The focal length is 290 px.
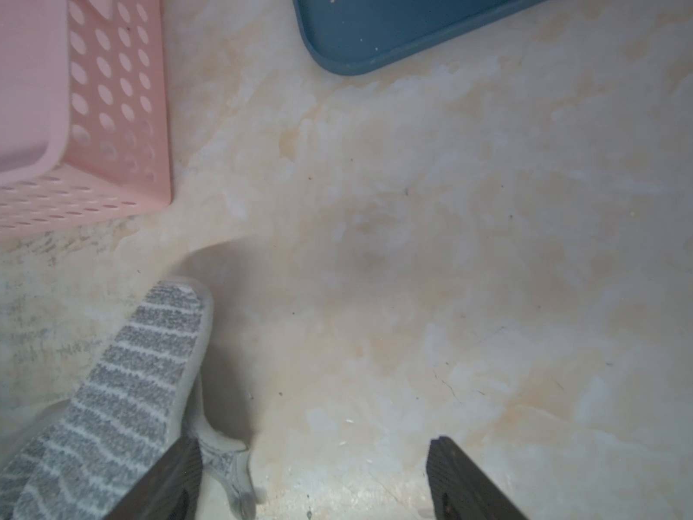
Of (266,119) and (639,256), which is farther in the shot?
(266,119)

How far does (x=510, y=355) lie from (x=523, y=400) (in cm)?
2.3

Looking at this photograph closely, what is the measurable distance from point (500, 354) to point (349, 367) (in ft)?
0.274

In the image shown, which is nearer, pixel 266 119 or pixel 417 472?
pixel 417 472

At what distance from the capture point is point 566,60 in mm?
172

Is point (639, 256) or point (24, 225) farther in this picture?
point (24, 225)

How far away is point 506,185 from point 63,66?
224mm

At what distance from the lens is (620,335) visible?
0.520 feet

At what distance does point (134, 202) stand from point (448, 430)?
0.229 meters

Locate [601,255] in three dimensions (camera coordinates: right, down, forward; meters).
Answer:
(0.132, -0.002, 0.163)

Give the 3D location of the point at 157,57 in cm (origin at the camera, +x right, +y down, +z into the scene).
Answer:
(-13.3, -13.2, 19.8)

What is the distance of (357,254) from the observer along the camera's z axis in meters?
0.179

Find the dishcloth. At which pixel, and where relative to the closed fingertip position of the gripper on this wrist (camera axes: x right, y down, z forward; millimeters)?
[127,392], offset (-115, 15, 58)

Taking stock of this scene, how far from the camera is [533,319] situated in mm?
164

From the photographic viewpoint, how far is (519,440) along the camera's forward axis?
16.0 centimetres

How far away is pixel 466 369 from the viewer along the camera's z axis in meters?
0.166

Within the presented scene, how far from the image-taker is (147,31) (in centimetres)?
18.9

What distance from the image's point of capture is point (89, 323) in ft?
0.655
